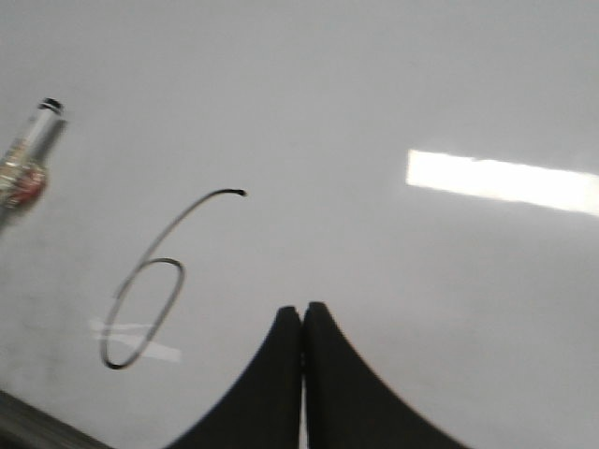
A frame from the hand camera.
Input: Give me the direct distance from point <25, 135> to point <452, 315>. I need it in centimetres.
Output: Approx. 33.8 centimetres.
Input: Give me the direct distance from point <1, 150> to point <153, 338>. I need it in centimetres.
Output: Approx. 24.2 centimetres.
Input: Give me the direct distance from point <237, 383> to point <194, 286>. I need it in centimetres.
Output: Approx. 21.9 centimetres.
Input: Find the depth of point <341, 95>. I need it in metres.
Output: Approx. 0.316 metres.
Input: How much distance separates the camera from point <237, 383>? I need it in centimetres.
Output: Approx. 8.0 centimetres.
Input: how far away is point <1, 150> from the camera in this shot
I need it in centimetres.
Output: Approx. 39.9 centimetres.
